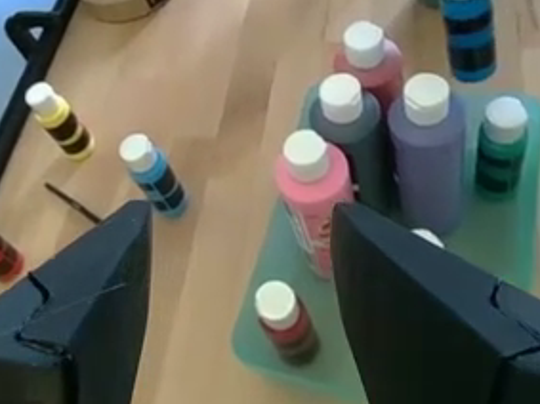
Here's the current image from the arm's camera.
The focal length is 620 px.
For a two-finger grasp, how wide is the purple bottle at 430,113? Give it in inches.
1.7 inches
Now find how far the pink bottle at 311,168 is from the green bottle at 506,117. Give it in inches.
6.1 inches
